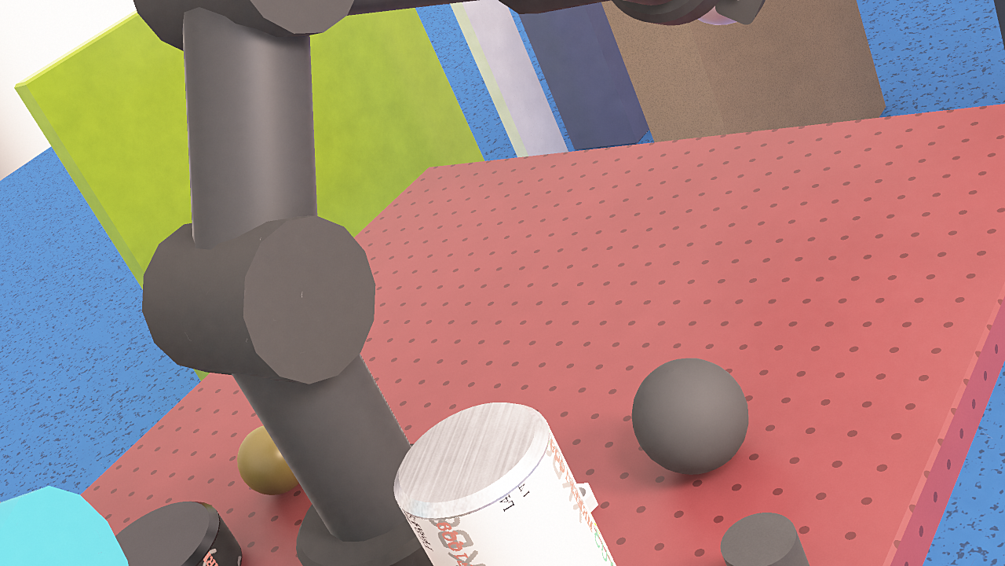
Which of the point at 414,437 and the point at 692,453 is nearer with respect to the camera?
the point at 692,453

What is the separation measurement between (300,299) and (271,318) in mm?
18

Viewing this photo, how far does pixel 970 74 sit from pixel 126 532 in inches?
80.47

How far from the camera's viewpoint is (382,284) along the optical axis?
0.93 metres

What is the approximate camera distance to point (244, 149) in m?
0.53

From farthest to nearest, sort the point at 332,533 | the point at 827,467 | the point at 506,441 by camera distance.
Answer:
1. the point at 332,533
2. the point at 827,467
3. the point at 506,441

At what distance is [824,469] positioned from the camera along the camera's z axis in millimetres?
557

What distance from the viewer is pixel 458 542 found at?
17.52 inches

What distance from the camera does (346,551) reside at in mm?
592

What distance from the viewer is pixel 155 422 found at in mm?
2453

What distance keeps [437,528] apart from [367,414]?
0.455 feet

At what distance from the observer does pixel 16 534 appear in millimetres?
416

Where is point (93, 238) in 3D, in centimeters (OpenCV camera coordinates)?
(-129.2, -14.0, 375.8)

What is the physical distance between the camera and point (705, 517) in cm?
56.2

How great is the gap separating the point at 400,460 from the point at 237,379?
0.09 metres

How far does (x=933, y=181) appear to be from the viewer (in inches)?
28.94

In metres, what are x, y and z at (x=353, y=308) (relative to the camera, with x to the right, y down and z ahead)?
(-0.069, 0.012, 0.551)

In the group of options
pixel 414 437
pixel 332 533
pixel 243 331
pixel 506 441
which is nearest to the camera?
pixel 506 441

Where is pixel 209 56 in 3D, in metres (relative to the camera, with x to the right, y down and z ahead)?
(-0.130, -0.101, 0.529)

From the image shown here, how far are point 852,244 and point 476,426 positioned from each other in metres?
0.33

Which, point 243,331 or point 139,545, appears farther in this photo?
point 139,545

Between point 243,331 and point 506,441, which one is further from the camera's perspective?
point 243,331

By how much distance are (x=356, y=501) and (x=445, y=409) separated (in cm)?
16.2
